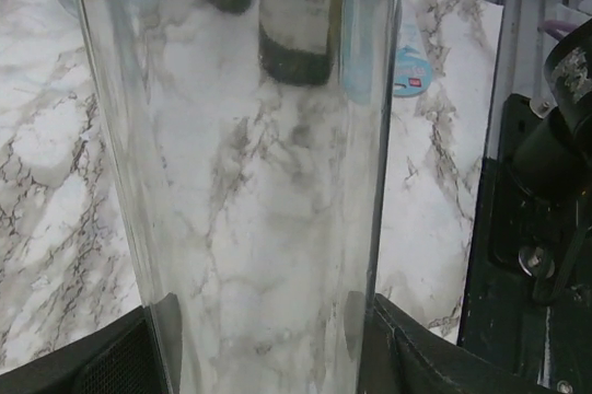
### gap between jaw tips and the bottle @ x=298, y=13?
3.8 inches.

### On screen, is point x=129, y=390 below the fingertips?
Yes.

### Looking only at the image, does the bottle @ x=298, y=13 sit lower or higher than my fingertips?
Higher.

